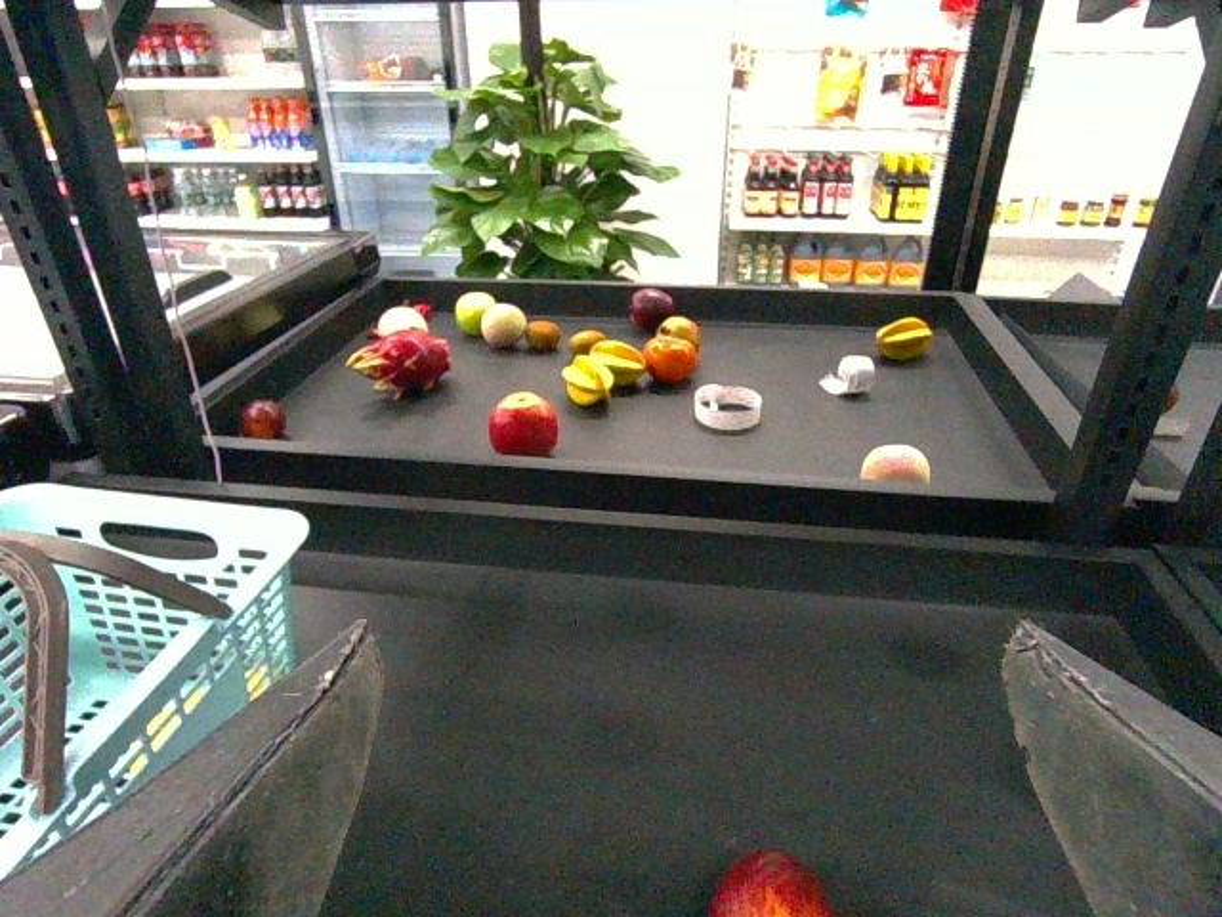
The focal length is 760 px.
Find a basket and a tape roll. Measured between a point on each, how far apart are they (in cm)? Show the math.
Basket: at (159, 673), depth ≈ 43.7 cm
Tape roll: at (745, 402), depth ≈ 113.3 cm
Difference in the image plane ≈ 51.0 cm
Depth difference = 113.3 - 43.7 = 69.6 cm
Straight-line distance = sqrt(difference in the image plane^2 + depth difference^2) = sqrt(51.0^2 + 69.6^2) = 86.3 cm
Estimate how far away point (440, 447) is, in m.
1.057
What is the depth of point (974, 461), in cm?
100.5
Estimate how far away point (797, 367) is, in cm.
128.6
